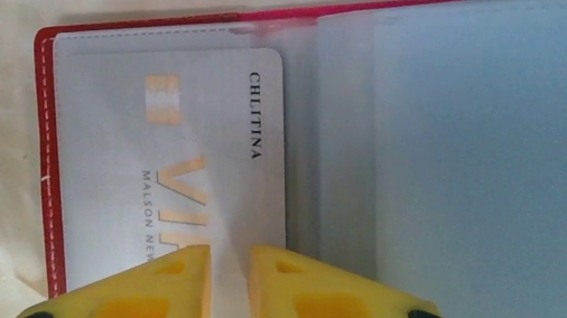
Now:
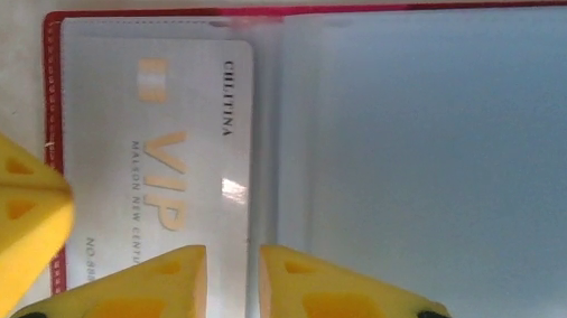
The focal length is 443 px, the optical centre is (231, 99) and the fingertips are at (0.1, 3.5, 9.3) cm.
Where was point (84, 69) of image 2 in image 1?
[81, 91]
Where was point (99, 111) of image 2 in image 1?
[102, 137]
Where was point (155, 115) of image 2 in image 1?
[168, 140]
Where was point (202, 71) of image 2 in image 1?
[222, 85]
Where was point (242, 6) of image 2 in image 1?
[270, 8]
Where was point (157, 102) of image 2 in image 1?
[169, 124]
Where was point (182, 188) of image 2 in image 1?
[204, 223]
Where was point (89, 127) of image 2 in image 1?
[91, 156]
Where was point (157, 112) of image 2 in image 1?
[170, 136]
